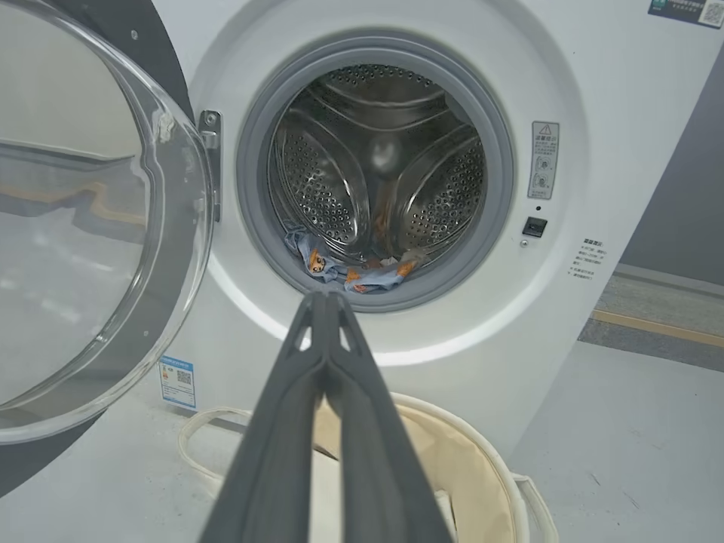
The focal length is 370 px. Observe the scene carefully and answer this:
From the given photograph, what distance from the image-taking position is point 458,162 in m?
0.762

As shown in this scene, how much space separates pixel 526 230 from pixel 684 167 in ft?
3.793

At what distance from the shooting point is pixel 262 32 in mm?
387

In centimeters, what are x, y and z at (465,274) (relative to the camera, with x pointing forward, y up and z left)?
(48.3, -0.4, -13.1)

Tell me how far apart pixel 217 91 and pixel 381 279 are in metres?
0.327

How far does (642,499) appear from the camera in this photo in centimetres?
73.3

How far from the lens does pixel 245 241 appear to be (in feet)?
1.680

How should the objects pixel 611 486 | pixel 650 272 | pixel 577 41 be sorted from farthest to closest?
pixel 650 272 → pixel 611 486 → pixel 577 41

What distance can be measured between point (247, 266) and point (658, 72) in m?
0.513

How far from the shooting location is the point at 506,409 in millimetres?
549

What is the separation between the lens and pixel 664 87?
354mm

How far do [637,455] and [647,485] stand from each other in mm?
77

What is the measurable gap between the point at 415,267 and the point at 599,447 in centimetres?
65.8

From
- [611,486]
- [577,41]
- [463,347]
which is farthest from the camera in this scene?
[611,486]

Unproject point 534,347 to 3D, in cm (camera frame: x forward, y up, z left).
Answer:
(49.5, -9.8, -22.2)

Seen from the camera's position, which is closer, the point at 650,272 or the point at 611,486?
the point at 611,486

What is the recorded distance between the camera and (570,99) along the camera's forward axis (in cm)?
37.4

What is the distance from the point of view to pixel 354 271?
57.5 cm

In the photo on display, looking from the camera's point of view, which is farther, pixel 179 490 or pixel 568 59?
pixel 179 490

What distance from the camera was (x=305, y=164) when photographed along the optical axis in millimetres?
806

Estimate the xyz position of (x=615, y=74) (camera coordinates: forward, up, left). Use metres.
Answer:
(0.354, 0.188, -0.241)

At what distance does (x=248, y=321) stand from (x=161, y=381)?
252mm

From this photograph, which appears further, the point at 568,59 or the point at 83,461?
the point at 83,461
